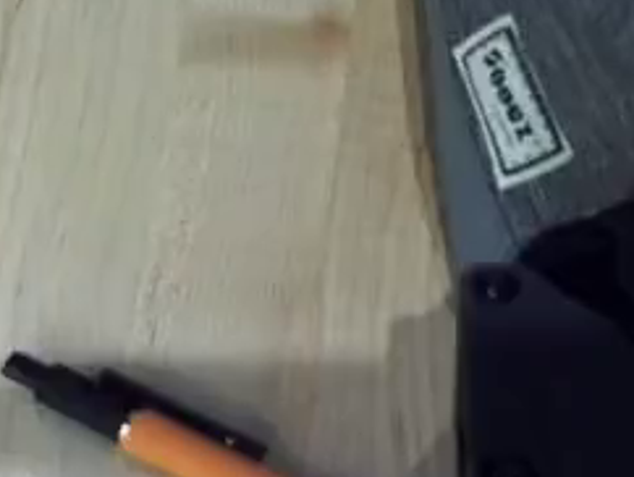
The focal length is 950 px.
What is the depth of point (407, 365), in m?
0.24
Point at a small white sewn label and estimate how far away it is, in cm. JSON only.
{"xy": [530, 150], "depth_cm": 22.3}
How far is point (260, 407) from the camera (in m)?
0.23
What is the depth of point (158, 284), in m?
0.24
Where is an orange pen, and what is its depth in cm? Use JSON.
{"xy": [163, 433], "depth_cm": 22.1}
